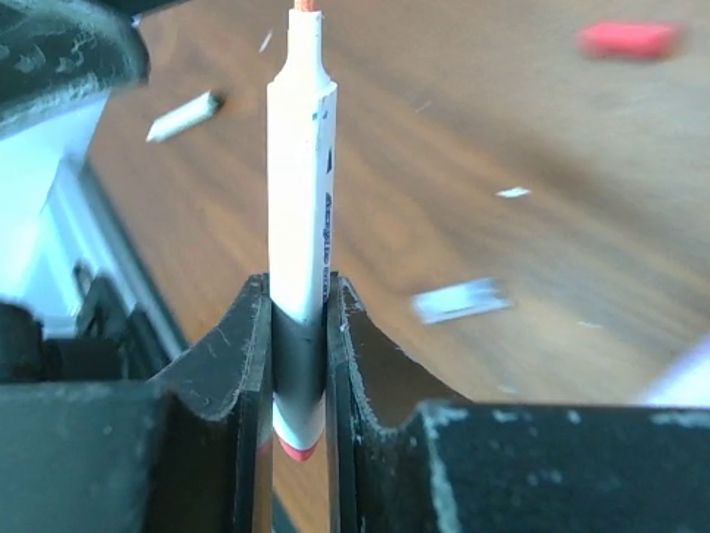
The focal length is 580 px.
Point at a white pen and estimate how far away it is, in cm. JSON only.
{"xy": [302, 91], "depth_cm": 9.8}
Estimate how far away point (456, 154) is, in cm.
29.2
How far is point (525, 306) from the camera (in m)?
0.25
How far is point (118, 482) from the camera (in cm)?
3.4
